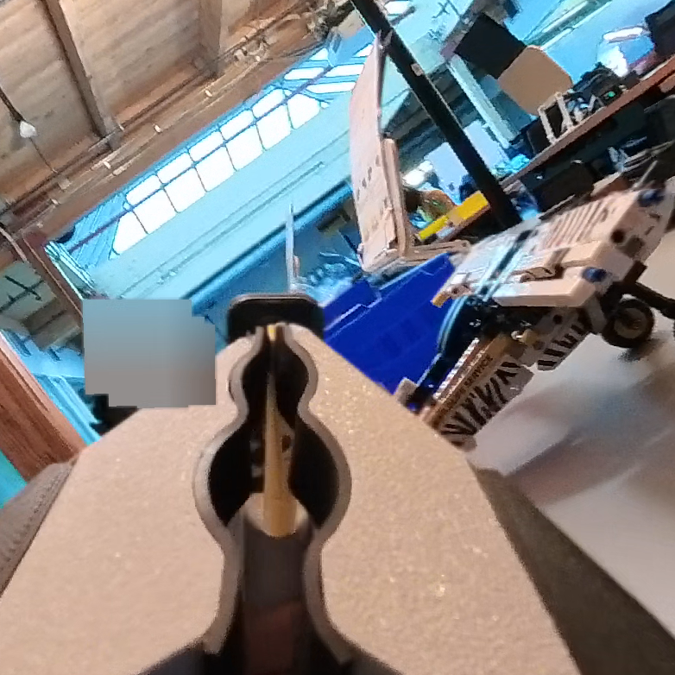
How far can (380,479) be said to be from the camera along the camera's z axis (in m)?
0.092

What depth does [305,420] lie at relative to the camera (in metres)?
0.103

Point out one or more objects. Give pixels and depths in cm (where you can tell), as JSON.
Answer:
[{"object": "wheeled model", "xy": [602, 270], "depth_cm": 26.7}, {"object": "thin yellow-tan strip", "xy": [279, 459]}]

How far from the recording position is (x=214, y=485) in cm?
9.4

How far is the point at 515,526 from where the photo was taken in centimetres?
8.6

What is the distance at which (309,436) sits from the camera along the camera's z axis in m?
0.102

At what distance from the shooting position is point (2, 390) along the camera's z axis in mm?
1922
